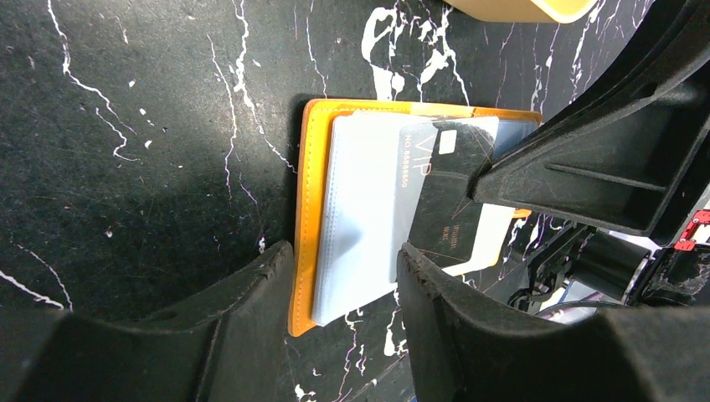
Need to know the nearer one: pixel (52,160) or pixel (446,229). pixel (52,160)
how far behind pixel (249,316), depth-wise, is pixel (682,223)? 2.7 inches
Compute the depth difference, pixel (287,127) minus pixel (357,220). -1.1 inches
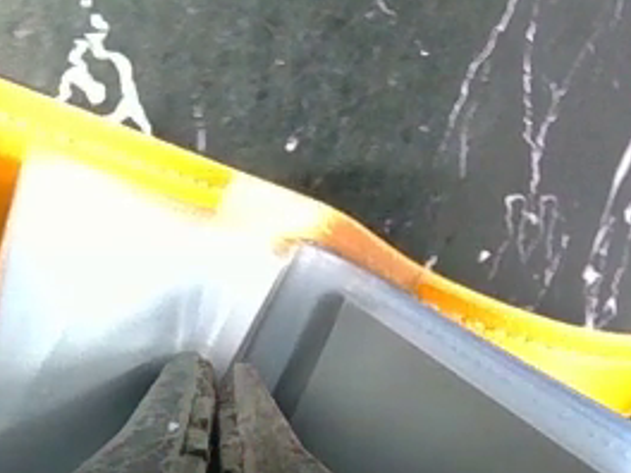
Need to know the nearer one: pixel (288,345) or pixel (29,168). pixel (29,168)
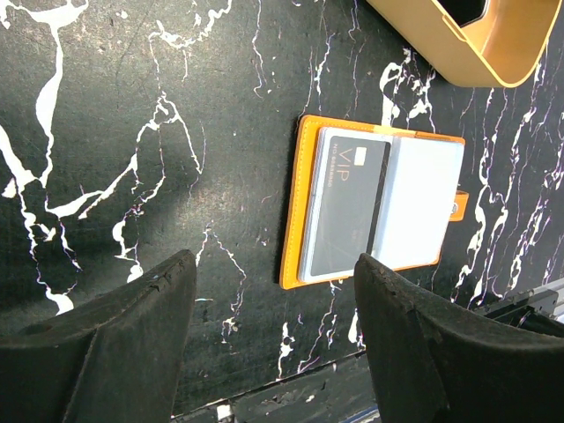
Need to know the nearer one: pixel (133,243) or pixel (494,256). pixel (133,243)
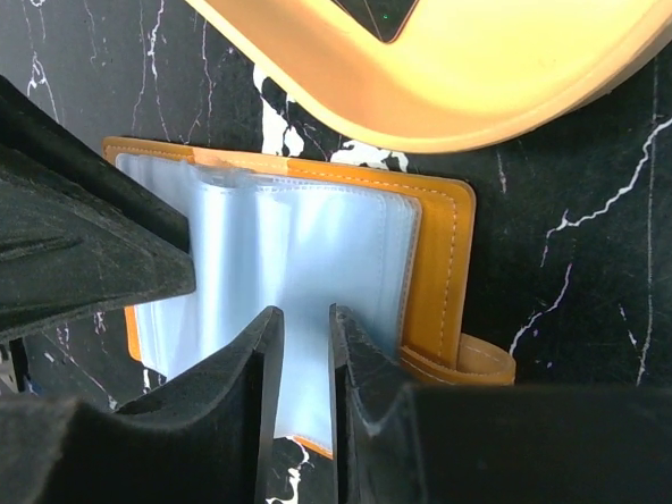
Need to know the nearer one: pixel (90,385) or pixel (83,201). pixel (83,201)
